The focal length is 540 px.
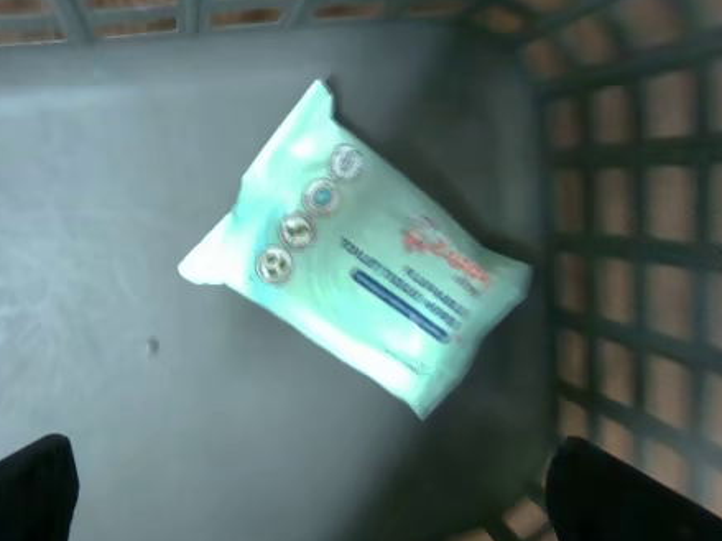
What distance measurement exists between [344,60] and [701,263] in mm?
147

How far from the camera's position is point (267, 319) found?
8.60 inches

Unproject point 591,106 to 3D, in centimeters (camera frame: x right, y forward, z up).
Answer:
(8.7, 21.3, 6.3)

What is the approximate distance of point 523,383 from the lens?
0.264 metres

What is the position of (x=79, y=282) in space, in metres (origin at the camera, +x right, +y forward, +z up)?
(-0.107, 0.194, -0.004)

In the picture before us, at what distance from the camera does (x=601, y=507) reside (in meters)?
0.082

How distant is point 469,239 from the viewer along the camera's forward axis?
227 millimetres

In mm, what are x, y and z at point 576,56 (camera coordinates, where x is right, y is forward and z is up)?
(79, 207, 80)

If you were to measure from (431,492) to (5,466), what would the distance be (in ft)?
0.710

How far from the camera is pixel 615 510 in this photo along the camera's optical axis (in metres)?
0.079

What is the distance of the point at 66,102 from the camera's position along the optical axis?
18.3 centimetres

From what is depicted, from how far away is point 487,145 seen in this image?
0.241m

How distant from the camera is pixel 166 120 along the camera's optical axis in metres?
0.196

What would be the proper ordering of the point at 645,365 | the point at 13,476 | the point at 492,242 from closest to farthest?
the point at 13,476 < the point at 645,365 < the point at 492,242

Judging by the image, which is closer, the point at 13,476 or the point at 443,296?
the point at 13,476

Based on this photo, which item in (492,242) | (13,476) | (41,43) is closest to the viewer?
(13,476)

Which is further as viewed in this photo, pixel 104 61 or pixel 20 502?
pixel 104 61

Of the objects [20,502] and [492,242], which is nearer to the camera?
[20,502]

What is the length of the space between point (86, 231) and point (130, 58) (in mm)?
66

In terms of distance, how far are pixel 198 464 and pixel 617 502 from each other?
0.597 feet

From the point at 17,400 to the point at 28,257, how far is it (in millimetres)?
57

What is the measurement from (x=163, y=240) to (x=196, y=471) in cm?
9.8

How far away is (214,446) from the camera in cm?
22.0
